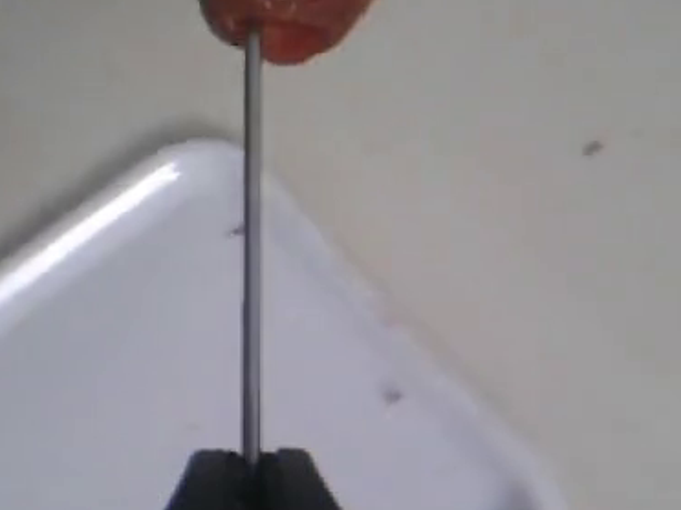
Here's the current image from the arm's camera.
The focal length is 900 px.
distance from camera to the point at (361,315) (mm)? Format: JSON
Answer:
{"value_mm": 299}
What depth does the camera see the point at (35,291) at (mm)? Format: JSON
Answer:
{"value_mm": 324}
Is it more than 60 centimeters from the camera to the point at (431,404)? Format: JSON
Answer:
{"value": false}
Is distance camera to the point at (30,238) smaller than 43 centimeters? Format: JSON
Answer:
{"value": true}
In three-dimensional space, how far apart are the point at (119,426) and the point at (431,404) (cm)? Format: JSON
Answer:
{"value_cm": 10.4}
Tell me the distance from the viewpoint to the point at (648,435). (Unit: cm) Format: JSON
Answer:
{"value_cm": 27.7}
